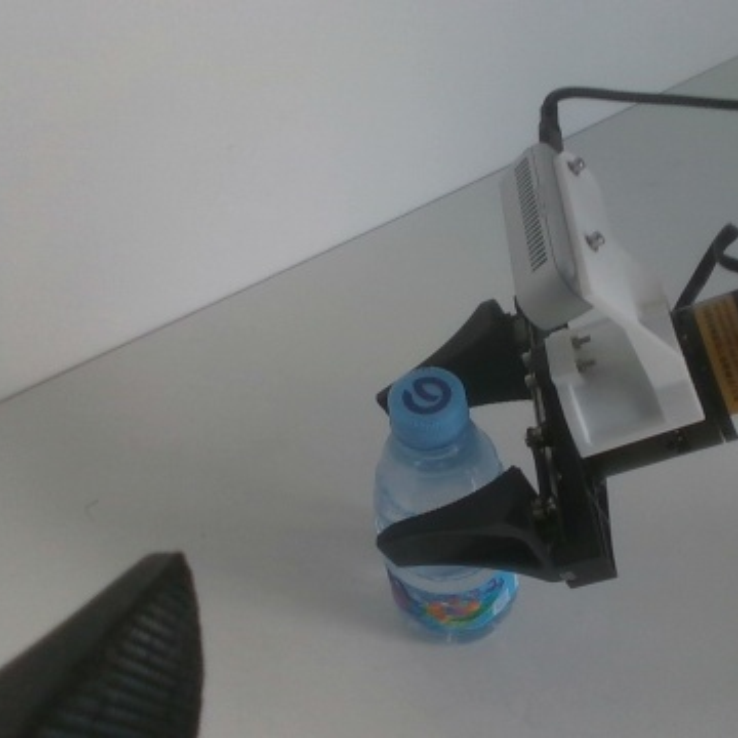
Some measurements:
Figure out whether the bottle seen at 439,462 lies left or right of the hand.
left
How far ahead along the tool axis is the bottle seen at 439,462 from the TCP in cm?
23.9 centimetres
